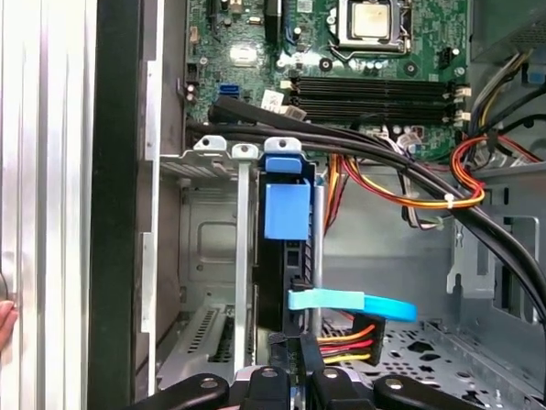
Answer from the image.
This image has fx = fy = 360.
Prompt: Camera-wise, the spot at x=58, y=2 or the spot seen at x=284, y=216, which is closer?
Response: the spot seen at x=284, y=216

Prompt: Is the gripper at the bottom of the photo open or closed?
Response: The gripper looks closed or nearly closed, with its dark parts close together at the bottom centre.

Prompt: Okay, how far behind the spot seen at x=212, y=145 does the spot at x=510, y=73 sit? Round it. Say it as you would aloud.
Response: five inches

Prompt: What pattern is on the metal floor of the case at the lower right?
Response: The metal is perforated with many dark holes.

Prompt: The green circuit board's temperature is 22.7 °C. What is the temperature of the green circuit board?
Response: The green circuit board's temperature is 22.7 °C.

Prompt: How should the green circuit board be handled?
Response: Hold it by the edges and avoid static.

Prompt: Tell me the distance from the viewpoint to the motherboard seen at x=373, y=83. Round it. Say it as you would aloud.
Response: twelve inches

